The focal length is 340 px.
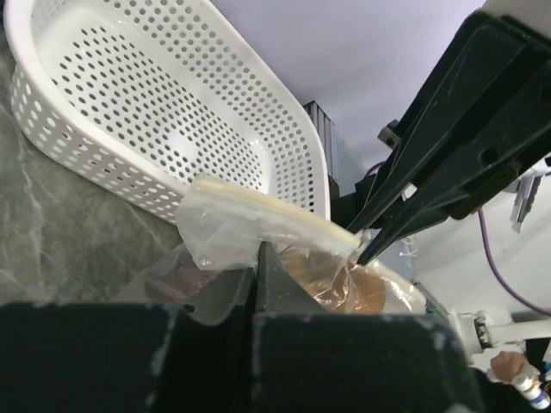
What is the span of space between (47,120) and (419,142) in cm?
22.6

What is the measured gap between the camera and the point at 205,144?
0.408 meters

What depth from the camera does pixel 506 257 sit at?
145.2cm

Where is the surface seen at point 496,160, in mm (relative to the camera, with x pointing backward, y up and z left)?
(-156, 23, -104)

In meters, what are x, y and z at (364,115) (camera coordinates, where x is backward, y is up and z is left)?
(-0.799, 0.221, -0.215)

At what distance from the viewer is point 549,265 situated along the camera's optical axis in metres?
1.466

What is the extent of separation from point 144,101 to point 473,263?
153.3cm

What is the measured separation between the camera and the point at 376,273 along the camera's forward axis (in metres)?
0.184

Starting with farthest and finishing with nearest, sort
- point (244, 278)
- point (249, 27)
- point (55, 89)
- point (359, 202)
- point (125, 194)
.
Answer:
point (249, 27) → point (359, 202) → point (125, 194) → point (55, 89) → point (244, 278)

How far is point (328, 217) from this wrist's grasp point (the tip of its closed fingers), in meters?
0.292

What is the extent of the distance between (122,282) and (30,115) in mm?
141

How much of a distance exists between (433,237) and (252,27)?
1.056m

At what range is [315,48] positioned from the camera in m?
0.664

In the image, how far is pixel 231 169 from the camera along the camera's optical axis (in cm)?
43.5

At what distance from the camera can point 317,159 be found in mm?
476

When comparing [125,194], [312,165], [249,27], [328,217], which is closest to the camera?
[125,194]

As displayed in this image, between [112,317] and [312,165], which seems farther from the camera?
[312,165]

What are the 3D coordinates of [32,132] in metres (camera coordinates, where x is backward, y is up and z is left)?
(-0.235, 0.054, 0.171)

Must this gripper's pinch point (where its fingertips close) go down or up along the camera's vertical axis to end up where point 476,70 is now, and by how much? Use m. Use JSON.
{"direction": "up", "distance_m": 0.081}

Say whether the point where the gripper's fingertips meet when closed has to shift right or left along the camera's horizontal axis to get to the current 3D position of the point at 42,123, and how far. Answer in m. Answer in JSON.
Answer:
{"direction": "left", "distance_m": 0.148}

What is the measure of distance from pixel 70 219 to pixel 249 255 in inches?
8.00

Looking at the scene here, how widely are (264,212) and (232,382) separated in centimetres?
9.8

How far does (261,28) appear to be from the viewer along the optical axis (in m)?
0.636

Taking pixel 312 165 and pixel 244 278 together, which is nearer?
pixel 244 278

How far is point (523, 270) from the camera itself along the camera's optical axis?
151.5cm

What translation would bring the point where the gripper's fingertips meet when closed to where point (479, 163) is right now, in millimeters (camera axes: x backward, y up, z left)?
(-9, 39, -103)

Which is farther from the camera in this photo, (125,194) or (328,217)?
(328,217)
